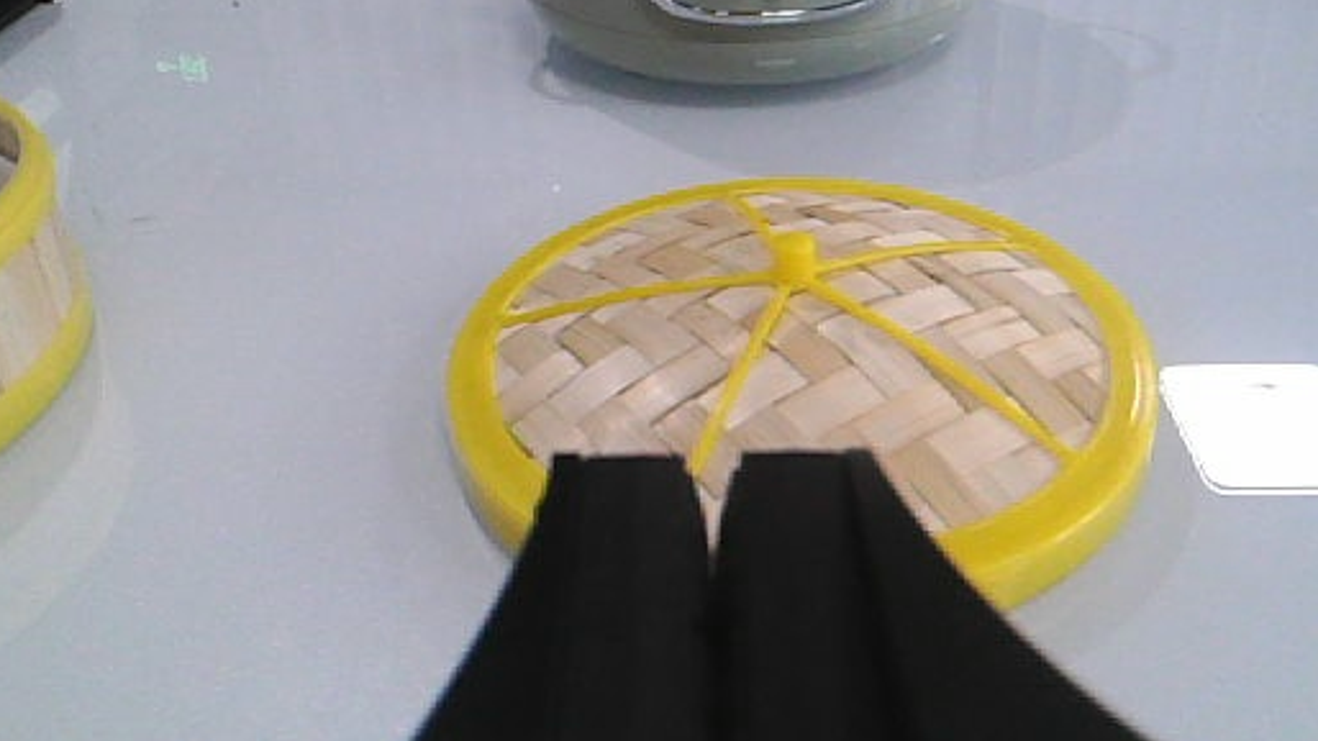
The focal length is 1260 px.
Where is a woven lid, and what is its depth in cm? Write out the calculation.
Pixel: (716, 324)
Edges: (460, 334), (1152, 420)
Size in the image = √((1152 - 460)² + (420 - 334)²) = 697 px
Actual size ≈ 21.3 cm
Depth = focal length × actual size / size in the image = 1260 × 21.3 / 697 = 38.5 cm
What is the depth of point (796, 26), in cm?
57.0
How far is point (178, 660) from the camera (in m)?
0.32
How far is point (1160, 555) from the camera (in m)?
0.34
